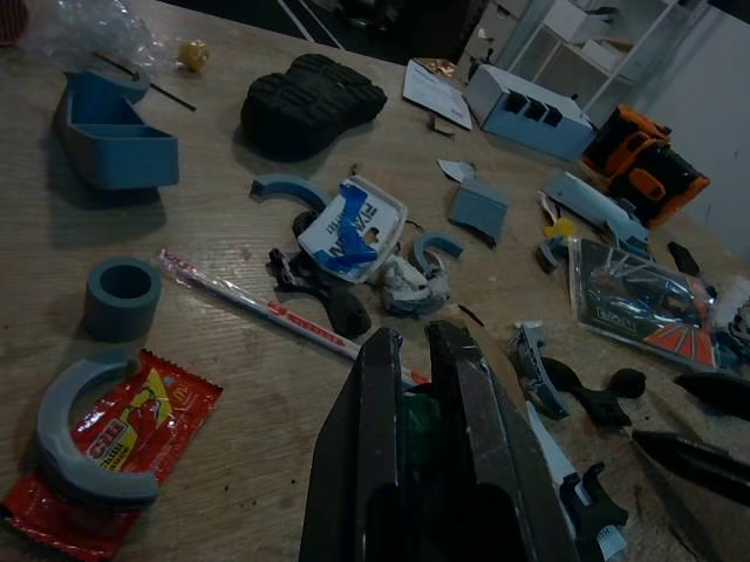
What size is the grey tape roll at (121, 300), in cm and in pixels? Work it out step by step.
Physical span ≈ 3.6 cm
Edges: (118, 340), (125, 258)
Span in pixels = √((125 - 118)² + (340 - 258)²) = 82 px
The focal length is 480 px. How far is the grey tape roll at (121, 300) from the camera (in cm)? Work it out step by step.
Distance from the camera = focal length · physical span / span in pixels = 480 · 3.6 / 82 = 21.1 cm
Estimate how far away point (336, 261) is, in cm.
28.7
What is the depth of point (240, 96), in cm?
40.7
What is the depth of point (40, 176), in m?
0.253
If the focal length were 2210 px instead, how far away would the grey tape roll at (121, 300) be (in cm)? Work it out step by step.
Distance from the camera = focal length · physical span / span in pixels = 2210 · 3.6 / 82 = 97.0 cm
